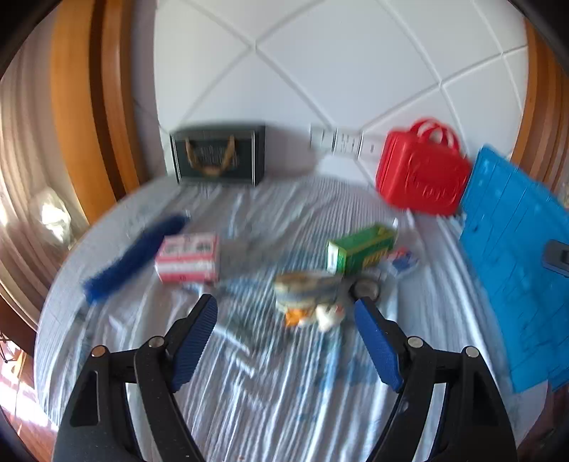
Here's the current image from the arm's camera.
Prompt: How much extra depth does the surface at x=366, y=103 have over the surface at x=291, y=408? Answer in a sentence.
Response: I'd say 29.3 cm.

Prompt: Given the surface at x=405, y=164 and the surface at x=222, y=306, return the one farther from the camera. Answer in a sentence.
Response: The surface at x=405, y=164 is further away.

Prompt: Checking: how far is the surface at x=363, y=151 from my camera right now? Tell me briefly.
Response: Around 60.9 cm.

